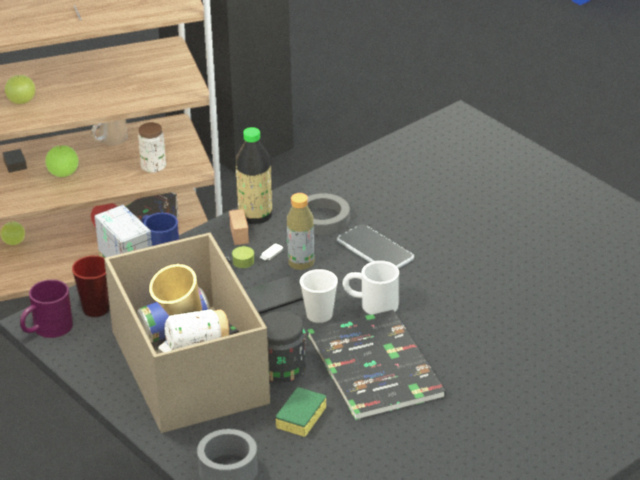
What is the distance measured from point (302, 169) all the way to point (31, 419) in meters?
1.180

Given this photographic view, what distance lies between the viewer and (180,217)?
4.718 metres

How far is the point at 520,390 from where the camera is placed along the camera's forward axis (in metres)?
3.171

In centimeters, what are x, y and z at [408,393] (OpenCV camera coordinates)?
(15.5, 26.9, 314.8)

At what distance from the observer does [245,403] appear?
3133 millimetres

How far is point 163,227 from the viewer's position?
3.489m

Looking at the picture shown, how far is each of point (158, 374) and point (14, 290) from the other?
1537 millimetres

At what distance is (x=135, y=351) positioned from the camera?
314.9cm

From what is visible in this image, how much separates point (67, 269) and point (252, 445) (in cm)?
165.3

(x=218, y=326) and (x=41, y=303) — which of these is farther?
(x=41, y=303)

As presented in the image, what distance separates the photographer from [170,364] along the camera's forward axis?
118.91 inches

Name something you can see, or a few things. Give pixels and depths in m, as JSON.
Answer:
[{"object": "phone", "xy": [374, 246], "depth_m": 3.512}, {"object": "jar", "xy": [195, 328], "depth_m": 3.052}]

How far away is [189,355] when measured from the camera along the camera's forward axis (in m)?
3.025

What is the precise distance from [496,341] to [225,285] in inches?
19.88

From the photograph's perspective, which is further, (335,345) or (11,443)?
(11,443)

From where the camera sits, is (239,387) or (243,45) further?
(243,45)

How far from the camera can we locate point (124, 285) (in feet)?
10.724

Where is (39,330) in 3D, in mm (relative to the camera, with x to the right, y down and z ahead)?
(-516, 167, 3311)
